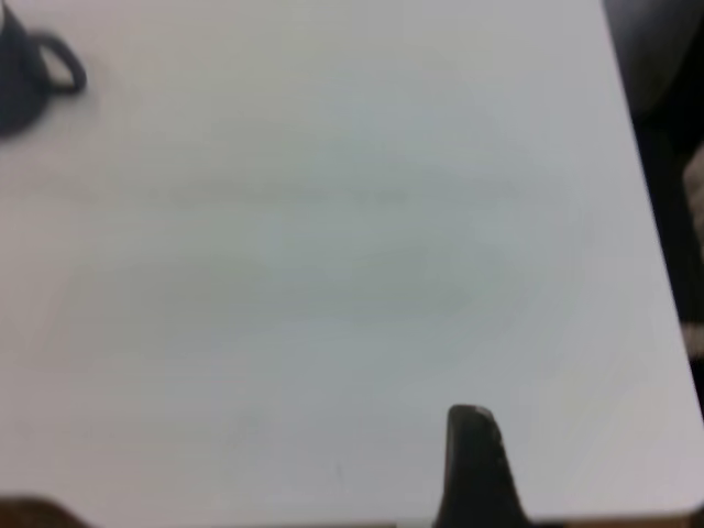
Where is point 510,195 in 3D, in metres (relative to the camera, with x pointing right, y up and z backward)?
(0.133, 0.060, -0.541)

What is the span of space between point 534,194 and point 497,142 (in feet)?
0.183

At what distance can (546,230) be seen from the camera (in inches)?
20.80

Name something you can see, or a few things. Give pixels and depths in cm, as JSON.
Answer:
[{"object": "grey cup", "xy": [22, 66], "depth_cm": 49.7}]

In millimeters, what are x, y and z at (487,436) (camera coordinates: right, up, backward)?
(23, -28, -111)

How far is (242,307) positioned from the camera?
496mm

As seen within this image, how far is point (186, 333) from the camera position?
0.487 meters

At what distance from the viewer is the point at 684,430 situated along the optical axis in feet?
1.523

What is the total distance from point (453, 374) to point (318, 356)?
0.319ft

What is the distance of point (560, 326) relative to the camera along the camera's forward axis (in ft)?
1.624

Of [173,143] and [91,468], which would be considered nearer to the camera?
[91,468]

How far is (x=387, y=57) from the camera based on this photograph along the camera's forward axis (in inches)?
23.51

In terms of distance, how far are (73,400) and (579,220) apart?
40.0 centimetres

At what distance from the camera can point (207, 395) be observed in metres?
0.468

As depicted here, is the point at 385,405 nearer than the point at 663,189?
Yes

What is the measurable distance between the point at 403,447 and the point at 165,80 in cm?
36.6

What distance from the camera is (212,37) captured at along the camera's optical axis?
1.973ft

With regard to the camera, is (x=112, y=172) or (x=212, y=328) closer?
(x=212, y=328)
